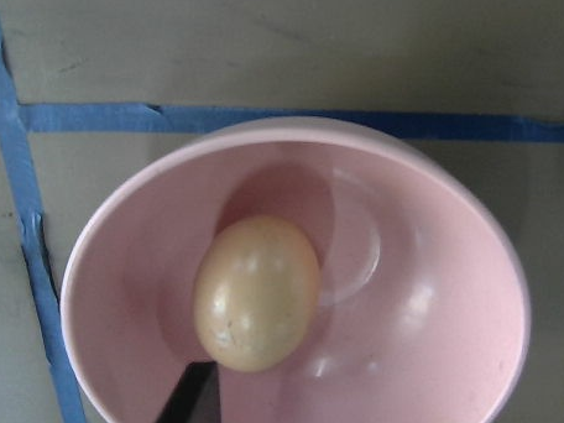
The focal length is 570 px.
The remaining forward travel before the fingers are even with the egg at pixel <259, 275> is 1.0 inches.
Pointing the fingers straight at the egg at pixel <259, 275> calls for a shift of 1.6 inches to the left and 0.8 inches up.
